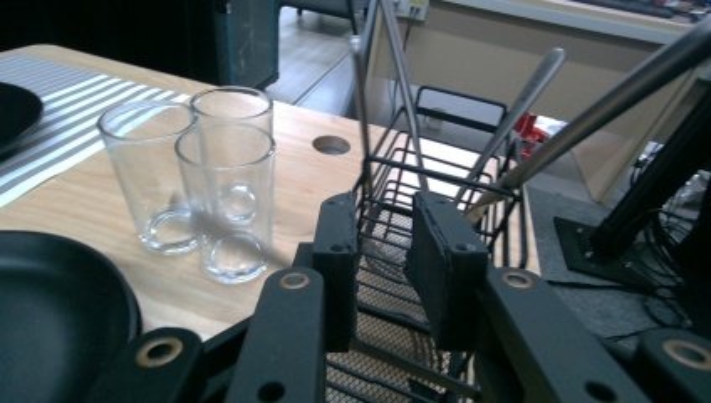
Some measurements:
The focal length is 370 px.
<question>What's farther from the viewpoint: the spot at pixel 176,214 or the spot at pixel 307,311? Return JSON.</question>
<answer>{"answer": "spot at pixel 176,214"}</answer>
<question>What's farther from the viewpoint: the spot at pixel 302,239 or the spot at pixel 648,123? Return JSON.</question>
<answer>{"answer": "spot at pixel 648,123"}</answer>
<question>What's farther from the viewpoint: the spot at pixel 178,71 or the spot at pixel 396,383? Return JSON.</question>
<answer>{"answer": "spot at pixel 178,71"}</answer>
